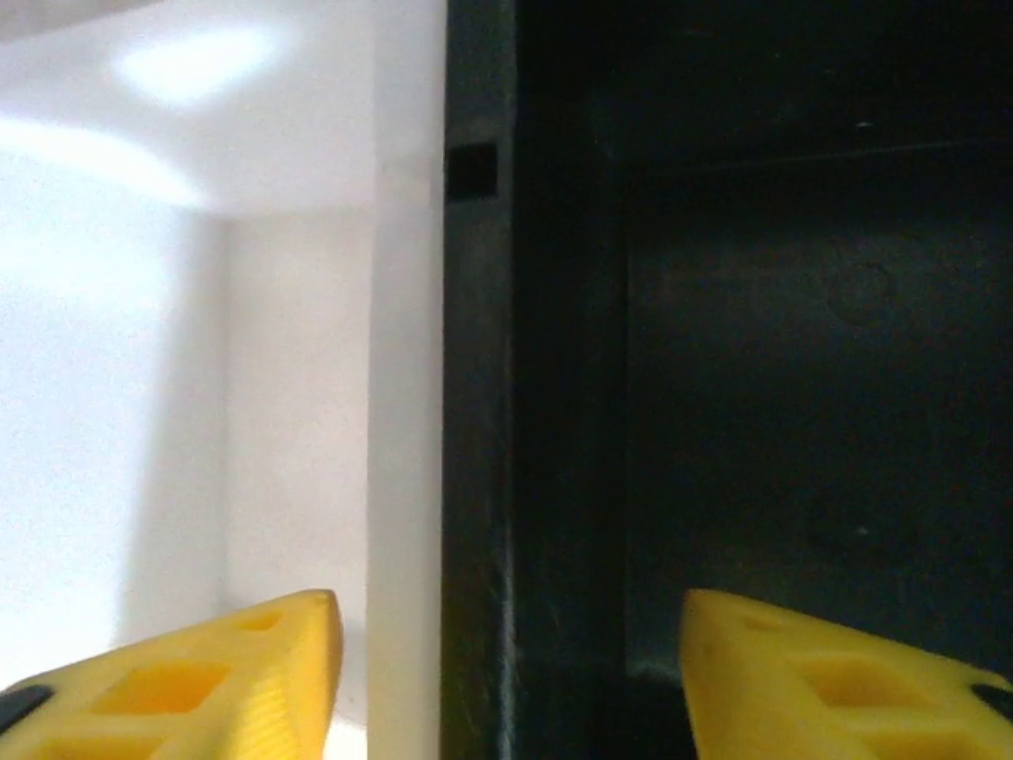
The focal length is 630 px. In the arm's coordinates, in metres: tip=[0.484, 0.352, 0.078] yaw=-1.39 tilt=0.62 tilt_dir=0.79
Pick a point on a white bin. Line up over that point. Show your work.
White bin: at (404, 396)
Where the gripper would land: (511, 622)
Offset right in the image ≈ -0.008 m
Offset up in the image ≈ 0.034 m
Image right, in the arm's axes = (cos(yaw), sin(yaw)) = (cos(-1.39), sin(-1.39)) = (0.180, -0.984)
Image up, in the arm's axes = (-sin(yaw), cos(yaw)) = (0.984, 0.180)
Move = offset right * image right + offset up * image up = -0.008 * (0.180, -0.984) + 0.034 * (0.984, 0.180) = (0.032, 0.014) m
Target = tip + move = (0.484, 0.352) + (0.032, 0.014) = (0.516, 0.366) m
Length of the move = sqrt(0.032^2 + 0.014^2) = 0.035 m
Already lined up (within 0.02 m)? 0.035 >= 0.02, so no
